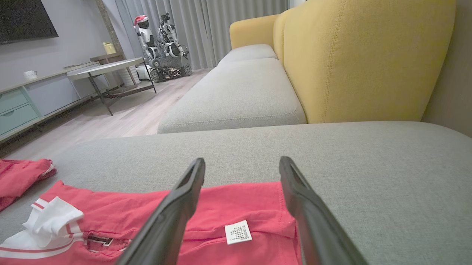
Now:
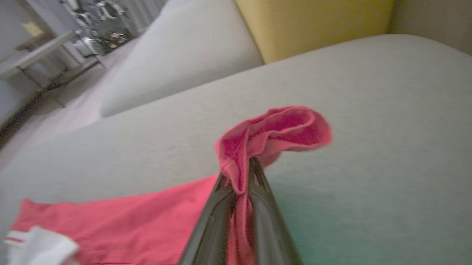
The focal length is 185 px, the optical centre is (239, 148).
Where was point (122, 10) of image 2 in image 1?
[184, 52]
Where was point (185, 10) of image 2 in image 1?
[243, 66]
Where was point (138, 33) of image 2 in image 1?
[192, 72]
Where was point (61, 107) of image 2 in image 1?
[109, 115]
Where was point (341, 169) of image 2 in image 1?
[390, 218]
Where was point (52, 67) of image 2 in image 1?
[112, 81]
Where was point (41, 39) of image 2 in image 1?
[112, 57]
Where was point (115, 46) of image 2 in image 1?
[169, 78]
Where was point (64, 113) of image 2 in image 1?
[110, 120]
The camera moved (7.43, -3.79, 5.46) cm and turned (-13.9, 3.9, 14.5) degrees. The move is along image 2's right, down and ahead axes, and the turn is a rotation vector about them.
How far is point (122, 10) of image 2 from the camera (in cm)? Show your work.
Same point in image 1: (184, 52)
Lens distortion: too large to triangulate
Estimated depth ≈ 260.0 cm
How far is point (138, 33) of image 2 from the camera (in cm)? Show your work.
Same point in image 1: (192, 72)
Lens distortion: small
With the camera's turn undone = (192, 72) rotated by (13.9, -3.9, -14.5) degrees = (144, 30)
Shift in x = 144 - 138 = 6 px, too small to triangulate
Estimated depth ≈ 288.1 cm
